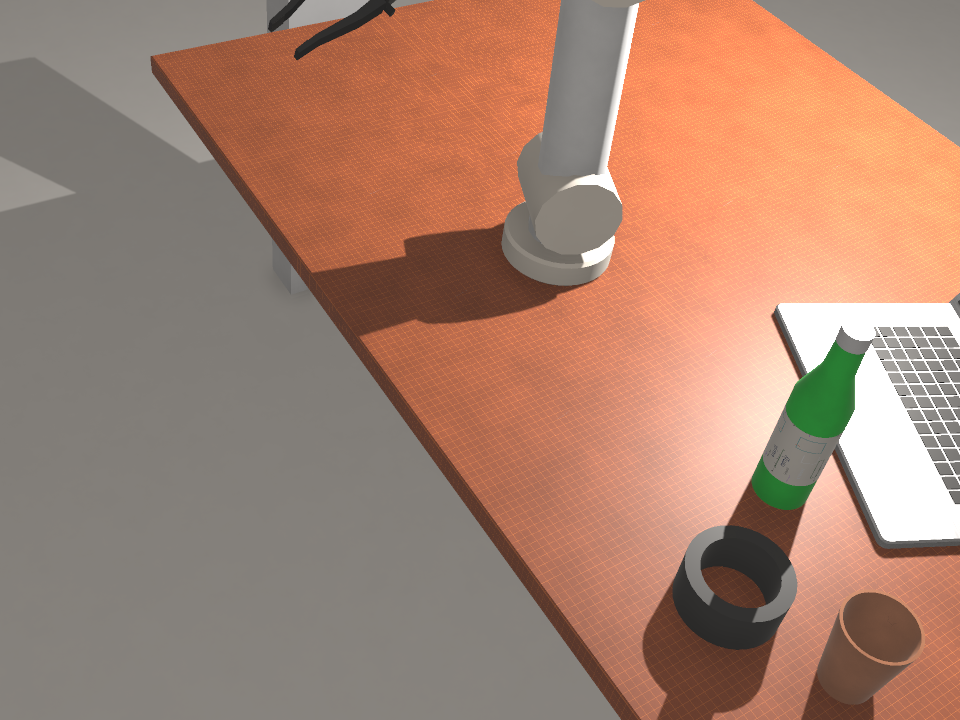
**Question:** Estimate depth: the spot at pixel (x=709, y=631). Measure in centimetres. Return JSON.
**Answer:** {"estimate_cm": 100.8}

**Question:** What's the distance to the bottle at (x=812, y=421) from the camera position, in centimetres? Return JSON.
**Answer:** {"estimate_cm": 104.6}

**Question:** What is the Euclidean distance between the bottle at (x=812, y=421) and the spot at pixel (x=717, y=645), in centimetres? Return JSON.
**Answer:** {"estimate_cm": 22.7}

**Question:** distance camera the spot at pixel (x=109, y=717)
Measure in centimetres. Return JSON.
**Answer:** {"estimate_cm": 179.3}

